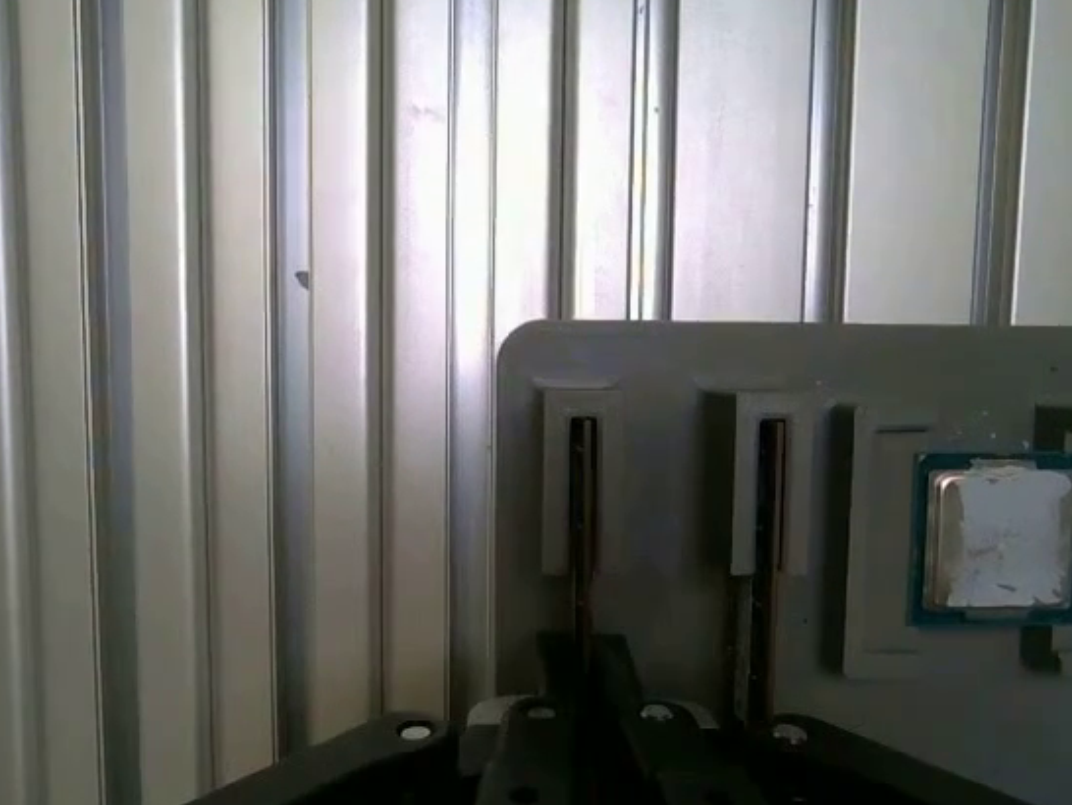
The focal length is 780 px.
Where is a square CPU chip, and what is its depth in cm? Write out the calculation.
Pixel: (998, 517)
Opposite edges: (998, 456), (998, 623)
Size in the image = 623 - 456 = 167 px
Actual size ≈ 3.6 cm
Distance = focal length × actual size / size in the image = 780 × 3.6 / 167 = 16.8 cm
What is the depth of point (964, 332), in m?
0.167
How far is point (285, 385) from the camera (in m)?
0.171
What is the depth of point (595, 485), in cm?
16.1
